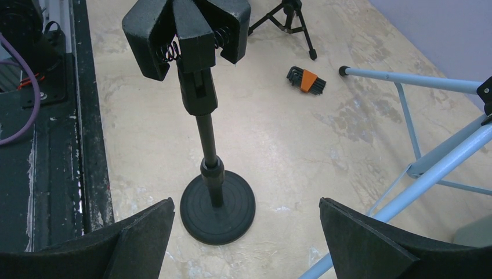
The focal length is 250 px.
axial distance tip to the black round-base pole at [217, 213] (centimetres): 11.3
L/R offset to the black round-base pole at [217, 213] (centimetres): left: 4.2
